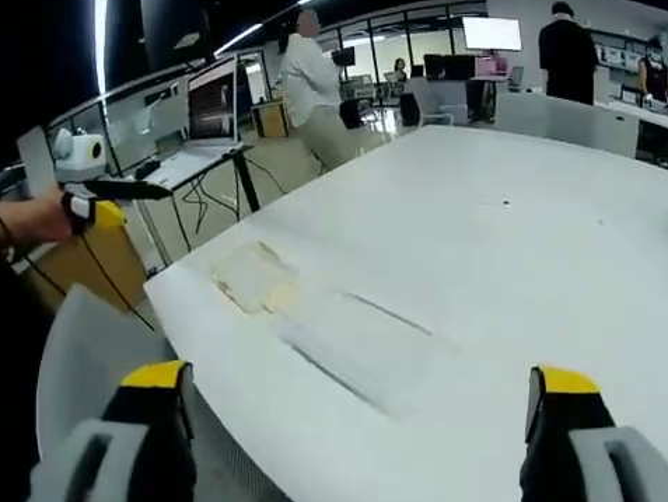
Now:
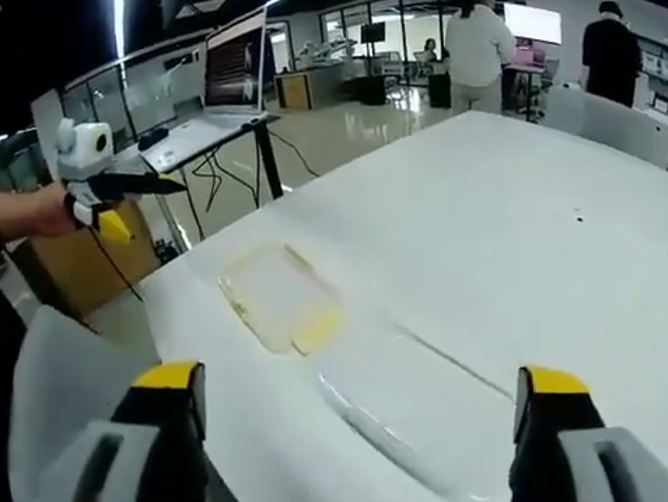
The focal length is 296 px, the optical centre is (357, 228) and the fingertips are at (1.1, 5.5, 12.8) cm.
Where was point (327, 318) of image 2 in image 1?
[289, 288]
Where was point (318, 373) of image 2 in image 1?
[282, 324]
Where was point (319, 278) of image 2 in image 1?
[283, 261]
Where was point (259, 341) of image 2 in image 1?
[238, 307]
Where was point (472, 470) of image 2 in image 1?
[416, 396]
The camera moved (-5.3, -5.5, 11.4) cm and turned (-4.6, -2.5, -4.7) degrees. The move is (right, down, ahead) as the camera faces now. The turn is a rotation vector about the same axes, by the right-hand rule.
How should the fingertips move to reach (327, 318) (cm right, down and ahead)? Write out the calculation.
In image 1: (289, 288)
Lens distortion: small
With the camera's turn undone = (289, 288) rotated by (4.6, 2.5, 4.7) degrees = (300, 258)
Parallax in y = 258 - 318 = -60 px
Pixels from centre = 258 - 228 = 30 px
Depth = (focal length * move down - pixels from centre * move ahead) / parallax = (296 * (-5.5) - 30 * 11.4) / (-60) = (-1628 - 342) / (-60) = -1970 / (-60) = 32.8 cm
Right of the camera: about -3.4 cm
Down from the camera: about 10.3 cm
From the fingertips = (right, down, depth) - fingertips = (-3.4, 10.3, 32.8) - (1.1, 5.5, 12.8) = (-4.5, 4.8, 20.0) cm
If I closed now, would that point be between the fingertips? no
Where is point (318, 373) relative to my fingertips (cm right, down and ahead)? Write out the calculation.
In image 1: (282, 324)
Lens distortion: too large to triangulate
Estimated depth: about 26.3 cm
Right of the camera: about -3.8 cm
Down from the camera: about 14.2 cm
From the fingertips = (right, down, depth) - fingertips = (-3.8, 14.2, 26.3) - (1.1, 5.5, 12.8) = (-4.9, 8.7, 13.5) cm
If I closed now, would that point be between the fingertips? no
